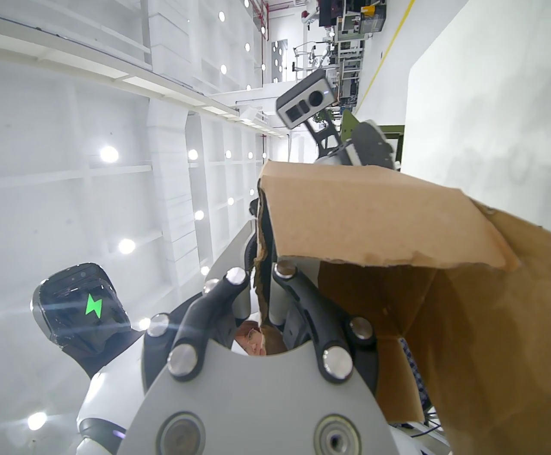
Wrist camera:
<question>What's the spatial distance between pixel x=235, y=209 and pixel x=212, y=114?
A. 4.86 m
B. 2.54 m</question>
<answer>B</answer>
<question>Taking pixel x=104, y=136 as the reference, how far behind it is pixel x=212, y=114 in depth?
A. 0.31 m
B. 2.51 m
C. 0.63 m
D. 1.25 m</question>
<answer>D</answer>
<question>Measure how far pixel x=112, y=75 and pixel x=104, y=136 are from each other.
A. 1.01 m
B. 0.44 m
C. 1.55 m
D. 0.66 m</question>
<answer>A</answer>
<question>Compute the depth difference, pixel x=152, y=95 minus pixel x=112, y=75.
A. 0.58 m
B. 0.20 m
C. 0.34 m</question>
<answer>A</answer>
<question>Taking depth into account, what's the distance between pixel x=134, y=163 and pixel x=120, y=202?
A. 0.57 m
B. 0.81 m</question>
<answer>B</answer>
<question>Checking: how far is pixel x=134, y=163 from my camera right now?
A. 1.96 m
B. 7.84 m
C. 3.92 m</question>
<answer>C</answer>
